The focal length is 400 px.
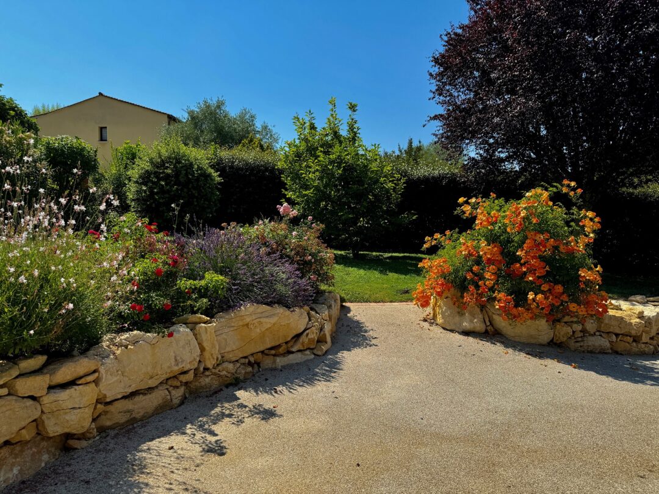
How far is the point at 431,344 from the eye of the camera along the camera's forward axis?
456 centimetres

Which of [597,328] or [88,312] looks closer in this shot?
[88,312]

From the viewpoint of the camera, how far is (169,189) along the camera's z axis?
28.7ft

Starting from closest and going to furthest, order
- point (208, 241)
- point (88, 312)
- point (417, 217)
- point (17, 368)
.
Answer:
point (17, 368), point (88, 312), point (208, 241), point (417, 217)

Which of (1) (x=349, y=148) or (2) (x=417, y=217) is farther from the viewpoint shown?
(2) (x=417, y=217)

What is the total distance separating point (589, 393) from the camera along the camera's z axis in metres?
3.46

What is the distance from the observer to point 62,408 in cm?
242

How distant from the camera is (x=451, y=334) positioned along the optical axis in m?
4.89

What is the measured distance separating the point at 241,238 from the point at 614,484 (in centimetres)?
386

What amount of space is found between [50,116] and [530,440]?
96.9 feet

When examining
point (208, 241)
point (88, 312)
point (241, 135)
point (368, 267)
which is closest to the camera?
point (88, 312)

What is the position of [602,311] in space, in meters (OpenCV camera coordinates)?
(3.03, 0.71, 4.45)

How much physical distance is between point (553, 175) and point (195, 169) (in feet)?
26.9

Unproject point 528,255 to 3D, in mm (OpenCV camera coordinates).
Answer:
(2221, 99, 4477)

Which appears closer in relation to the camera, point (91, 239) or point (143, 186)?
point (91, 239)

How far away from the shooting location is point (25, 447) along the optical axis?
7.60 feet

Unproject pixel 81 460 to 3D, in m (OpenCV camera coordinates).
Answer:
(-1.48, 1.27, 2.40)

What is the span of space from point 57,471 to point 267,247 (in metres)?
3.01

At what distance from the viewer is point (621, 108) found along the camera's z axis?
763 centimetres

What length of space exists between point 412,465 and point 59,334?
235cm

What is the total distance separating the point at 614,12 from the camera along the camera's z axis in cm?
744

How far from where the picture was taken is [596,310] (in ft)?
14.5

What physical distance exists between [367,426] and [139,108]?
974 inches
